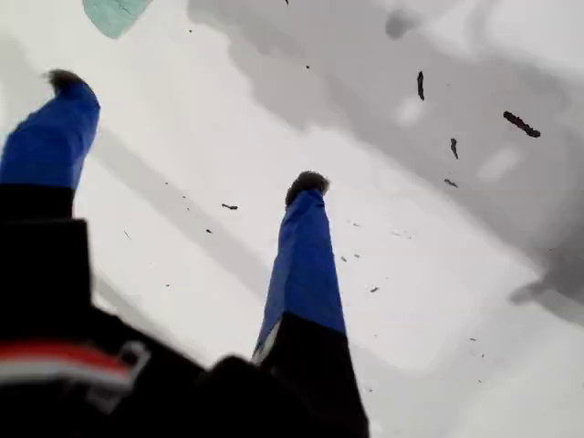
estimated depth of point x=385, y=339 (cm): 26.4
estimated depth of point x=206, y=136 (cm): 24.0
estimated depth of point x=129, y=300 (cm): 37.8
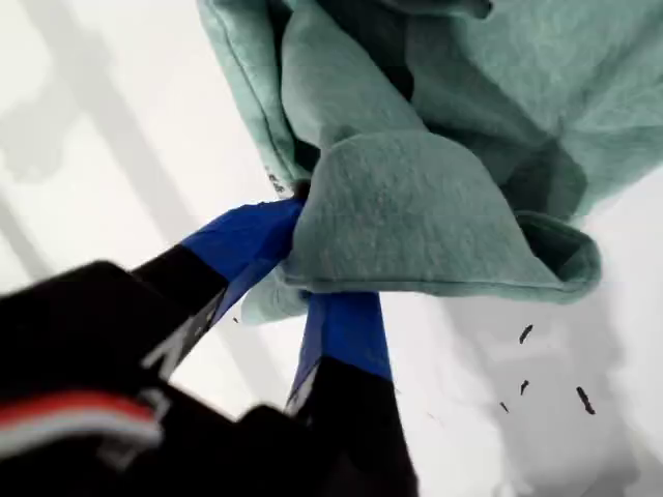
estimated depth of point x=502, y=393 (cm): 24.8
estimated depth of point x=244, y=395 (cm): 34.1
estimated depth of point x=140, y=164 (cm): 27.7
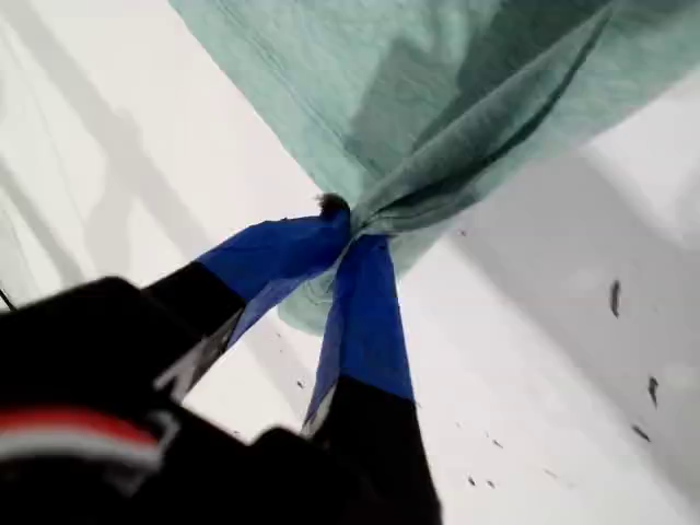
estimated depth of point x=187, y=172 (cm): 26.3
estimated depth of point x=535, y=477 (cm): 20.2
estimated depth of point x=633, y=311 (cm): 15.9
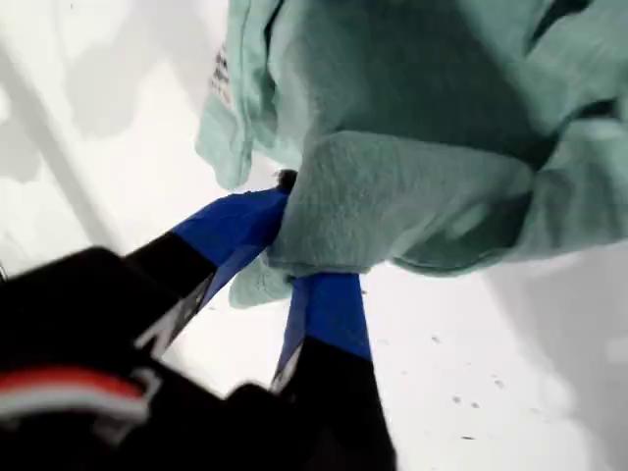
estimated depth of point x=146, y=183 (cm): 29.2
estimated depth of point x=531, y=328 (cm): 20.7
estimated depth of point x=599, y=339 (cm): 19.6
